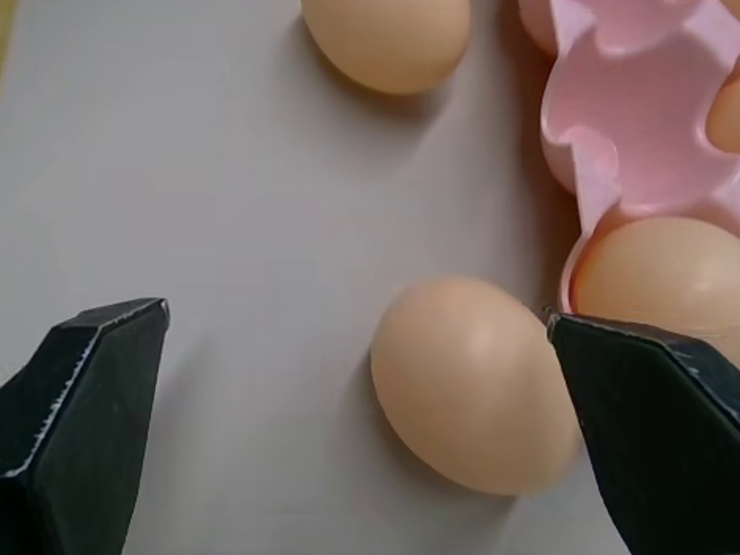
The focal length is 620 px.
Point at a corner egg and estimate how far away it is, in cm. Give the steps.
Pixel: (475, 384)
Edge pixels: (434, 279), (505, 494)
Span in pixels = sqrt((505 - 434)^2 + (494 - 279)^2) = 226 px
Actual span ≈ 4.6 cm
Distance = focal length * actual span / span in pixels = 620 * 4.6 / 226 = 12.6 cm
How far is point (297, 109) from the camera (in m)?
0.166
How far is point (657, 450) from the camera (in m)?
0.073
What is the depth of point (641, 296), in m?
0.128
